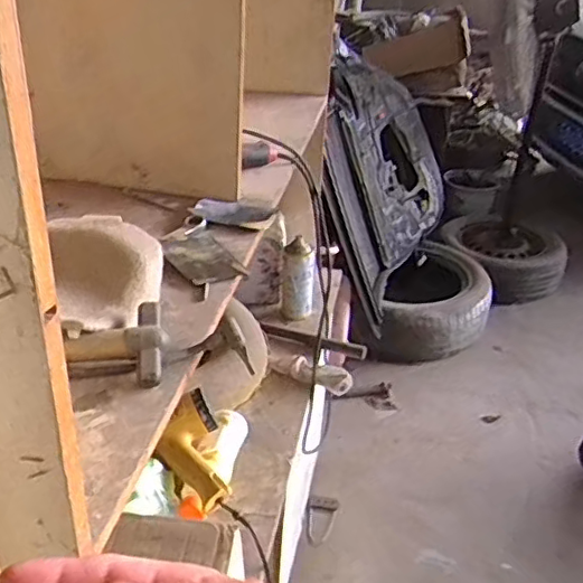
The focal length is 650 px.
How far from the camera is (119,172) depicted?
0.936 m

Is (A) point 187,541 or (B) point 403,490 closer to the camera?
(A) point 187,541

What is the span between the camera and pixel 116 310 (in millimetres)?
609

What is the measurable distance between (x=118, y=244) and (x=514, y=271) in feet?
7.189

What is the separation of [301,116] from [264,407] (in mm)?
536

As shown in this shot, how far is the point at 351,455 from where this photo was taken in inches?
80.02

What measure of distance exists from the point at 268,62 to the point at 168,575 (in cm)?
126.7

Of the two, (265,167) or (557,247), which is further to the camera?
(557,247)

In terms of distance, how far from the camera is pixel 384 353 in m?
2.213

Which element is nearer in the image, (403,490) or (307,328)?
(307,328)

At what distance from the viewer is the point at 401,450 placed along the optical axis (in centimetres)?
205.4

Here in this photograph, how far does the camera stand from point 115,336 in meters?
0.575

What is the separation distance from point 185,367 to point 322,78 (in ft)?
3.064

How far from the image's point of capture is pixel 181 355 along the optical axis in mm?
603

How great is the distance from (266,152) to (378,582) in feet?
3.775

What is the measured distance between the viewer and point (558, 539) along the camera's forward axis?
5.690ft

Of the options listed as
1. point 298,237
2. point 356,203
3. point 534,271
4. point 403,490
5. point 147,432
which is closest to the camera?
point 147,432

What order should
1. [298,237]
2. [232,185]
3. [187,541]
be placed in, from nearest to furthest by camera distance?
[187,541] → [232,185] → [298,237]

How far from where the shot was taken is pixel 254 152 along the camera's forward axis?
1.005 m

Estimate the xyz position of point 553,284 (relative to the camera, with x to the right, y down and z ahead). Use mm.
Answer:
(1065, -24, 2767)

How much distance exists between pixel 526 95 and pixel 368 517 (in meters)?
1.734

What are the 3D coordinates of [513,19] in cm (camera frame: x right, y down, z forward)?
(74.7, -92.1, 233.1)

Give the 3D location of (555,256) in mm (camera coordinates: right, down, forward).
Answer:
(1065, -137, 2751)
